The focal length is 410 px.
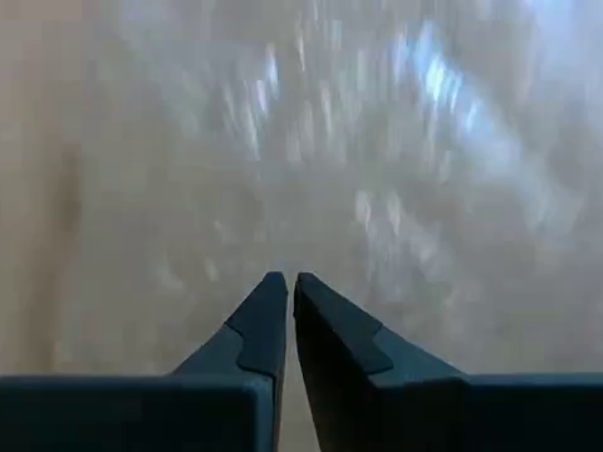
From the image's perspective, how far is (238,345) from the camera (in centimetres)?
6.6

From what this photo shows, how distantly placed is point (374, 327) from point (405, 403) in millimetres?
29

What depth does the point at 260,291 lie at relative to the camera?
0.092 meters

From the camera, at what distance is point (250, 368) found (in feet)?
0.195

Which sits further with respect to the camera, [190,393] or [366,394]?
[366,394]

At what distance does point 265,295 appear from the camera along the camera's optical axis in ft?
0.297

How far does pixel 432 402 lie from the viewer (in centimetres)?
4.2

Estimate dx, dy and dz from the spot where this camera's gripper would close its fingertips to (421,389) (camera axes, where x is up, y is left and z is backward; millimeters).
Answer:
(2, -12, 66)

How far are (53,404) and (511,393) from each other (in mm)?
40

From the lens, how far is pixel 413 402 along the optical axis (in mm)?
45

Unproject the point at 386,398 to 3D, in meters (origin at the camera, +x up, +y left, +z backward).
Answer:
(-0.022, -0.010, -0.052)

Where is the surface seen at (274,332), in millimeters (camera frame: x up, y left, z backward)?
(-19, 5, -72)

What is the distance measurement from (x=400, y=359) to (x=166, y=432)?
0.131 feet

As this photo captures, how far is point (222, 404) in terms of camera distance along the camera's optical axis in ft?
0.114

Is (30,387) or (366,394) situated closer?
(30,387)

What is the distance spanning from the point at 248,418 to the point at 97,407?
13 millimetres

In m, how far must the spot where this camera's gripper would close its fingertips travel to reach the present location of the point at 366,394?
0.052

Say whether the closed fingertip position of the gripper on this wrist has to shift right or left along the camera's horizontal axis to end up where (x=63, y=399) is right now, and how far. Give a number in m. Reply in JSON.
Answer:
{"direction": "left", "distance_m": 0.021}

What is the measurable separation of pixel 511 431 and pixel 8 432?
1.81 inches

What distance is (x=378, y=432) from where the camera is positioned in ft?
0.178

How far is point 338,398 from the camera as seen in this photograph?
0.070 metres

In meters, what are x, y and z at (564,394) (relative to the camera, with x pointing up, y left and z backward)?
(-0.015, -0.023, -0.038)
